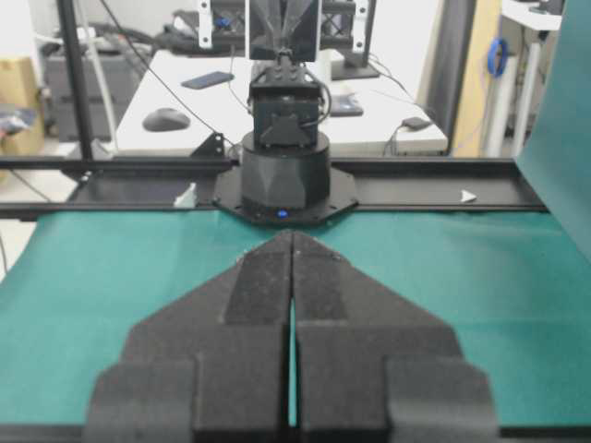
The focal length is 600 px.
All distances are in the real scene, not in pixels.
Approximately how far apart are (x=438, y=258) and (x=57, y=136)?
3.282 meters

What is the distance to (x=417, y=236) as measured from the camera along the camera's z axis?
2.514ft

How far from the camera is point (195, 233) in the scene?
76.6 cm

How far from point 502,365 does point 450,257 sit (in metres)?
0.192

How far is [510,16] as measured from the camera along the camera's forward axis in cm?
209.3

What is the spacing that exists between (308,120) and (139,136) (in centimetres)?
45.3

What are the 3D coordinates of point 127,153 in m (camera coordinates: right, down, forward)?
(-0.282, -0.132, 1.033)

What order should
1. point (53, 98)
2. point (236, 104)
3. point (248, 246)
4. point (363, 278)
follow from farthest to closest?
point (53, 98) > point (236, 104) > point (248, 246) > point (363, 278)

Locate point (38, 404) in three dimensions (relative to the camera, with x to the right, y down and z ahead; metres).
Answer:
(-0.214, 0.148, 0.507)

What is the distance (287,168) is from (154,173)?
10.41 inches

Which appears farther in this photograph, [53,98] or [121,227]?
[53,98]

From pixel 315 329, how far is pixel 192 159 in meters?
0.867

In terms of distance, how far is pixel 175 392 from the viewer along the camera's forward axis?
79 mm

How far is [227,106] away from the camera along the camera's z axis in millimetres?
1238

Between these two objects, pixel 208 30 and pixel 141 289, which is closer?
pixel 141 289

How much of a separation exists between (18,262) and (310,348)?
0.686 meters

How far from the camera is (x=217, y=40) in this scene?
878 mm

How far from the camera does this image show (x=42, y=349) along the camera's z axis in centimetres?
56.9

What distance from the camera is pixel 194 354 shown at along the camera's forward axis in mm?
85

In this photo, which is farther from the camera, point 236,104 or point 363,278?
point 236,104

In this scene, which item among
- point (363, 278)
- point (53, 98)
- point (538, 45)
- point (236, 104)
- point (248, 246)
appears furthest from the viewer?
point (53, 98)

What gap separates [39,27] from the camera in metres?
3.346

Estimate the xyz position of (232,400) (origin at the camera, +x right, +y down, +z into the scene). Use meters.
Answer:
(-0.008, 0.022, 0.079)
